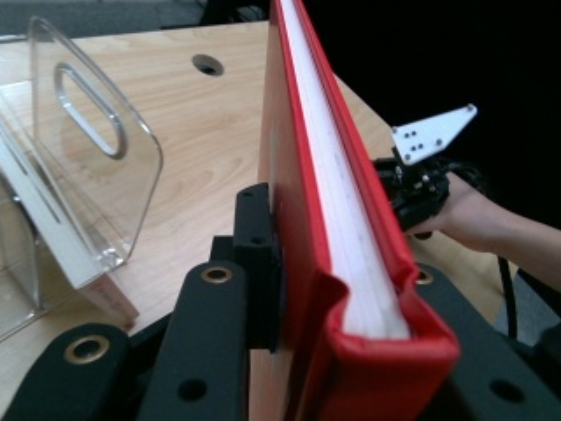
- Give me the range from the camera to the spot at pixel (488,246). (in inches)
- 17.8 in
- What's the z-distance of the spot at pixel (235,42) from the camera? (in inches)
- 24.4 in
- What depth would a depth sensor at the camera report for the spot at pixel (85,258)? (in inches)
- 7.1 in
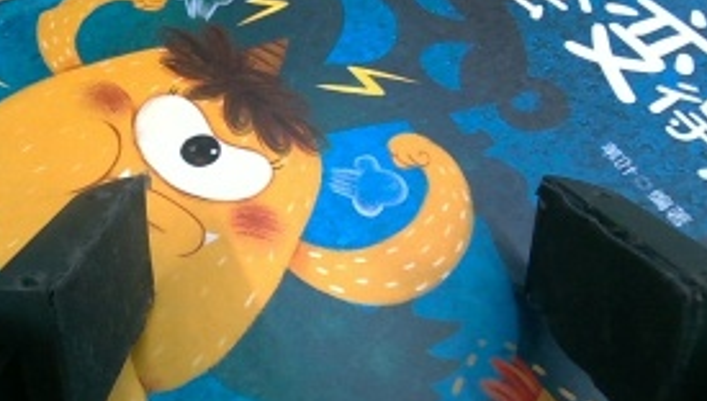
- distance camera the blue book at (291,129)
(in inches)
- 4.9 in
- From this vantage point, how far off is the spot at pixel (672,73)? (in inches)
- 5.6 in
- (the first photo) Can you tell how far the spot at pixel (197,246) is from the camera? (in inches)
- 14.4 in
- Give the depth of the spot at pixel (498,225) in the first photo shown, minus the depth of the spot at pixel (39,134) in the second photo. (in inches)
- 12.6 in
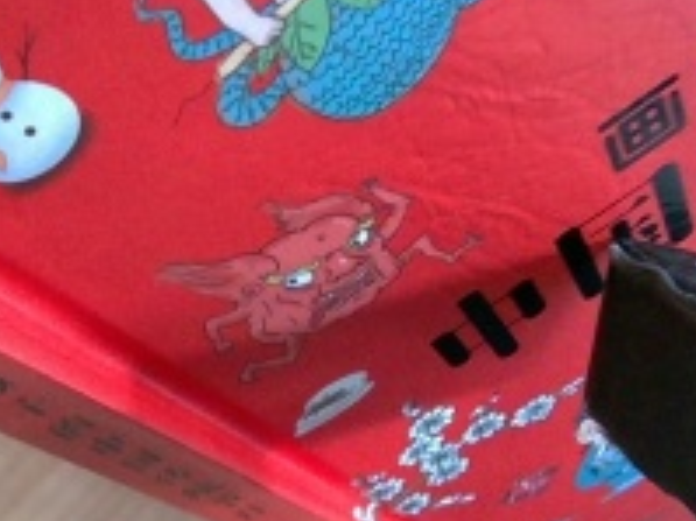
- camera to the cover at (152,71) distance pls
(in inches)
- 2.6 in
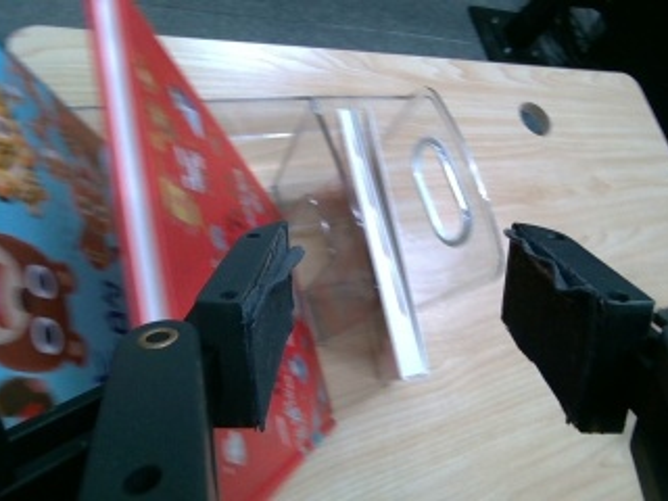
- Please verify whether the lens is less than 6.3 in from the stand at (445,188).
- no
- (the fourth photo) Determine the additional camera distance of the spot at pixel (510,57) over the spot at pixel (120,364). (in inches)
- 61.5 in
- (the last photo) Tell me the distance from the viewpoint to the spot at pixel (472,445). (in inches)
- 15.0 in
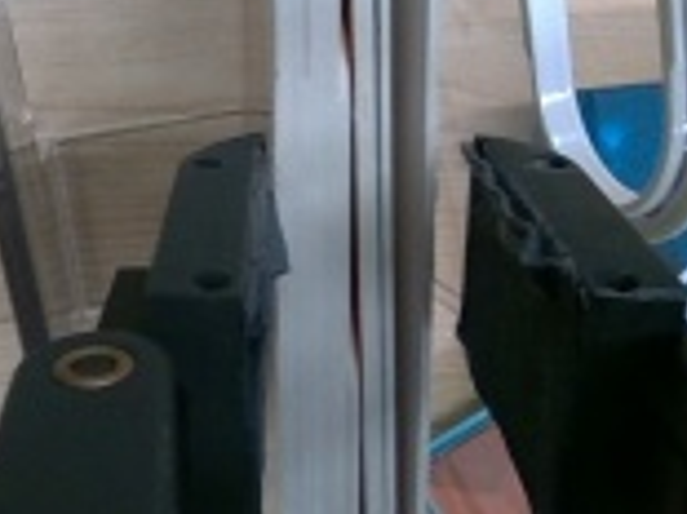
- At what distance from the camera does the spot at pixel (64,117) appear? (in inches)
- 8.6 in
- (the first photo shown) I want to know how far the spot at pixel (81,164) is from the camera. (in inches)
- 11.4 in
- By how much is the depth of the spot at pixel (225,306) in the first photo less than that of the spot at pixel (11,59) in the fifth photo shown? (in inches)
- 5.6 in
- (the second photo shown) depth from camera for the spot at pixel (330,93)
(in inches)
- 5.1 in
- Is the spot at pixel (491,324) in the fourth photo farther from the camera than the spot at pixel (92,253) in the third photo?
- yes
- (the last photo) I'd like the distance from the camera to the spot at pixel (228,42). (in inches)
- 8.8 in
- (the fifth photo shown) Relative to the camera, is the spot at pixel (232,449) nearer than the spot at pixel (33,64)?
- yes
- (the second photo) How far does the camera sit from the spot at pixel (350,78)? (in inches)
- 5.2 in
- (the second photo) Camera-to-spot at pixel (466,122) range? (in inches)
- 5.1 in
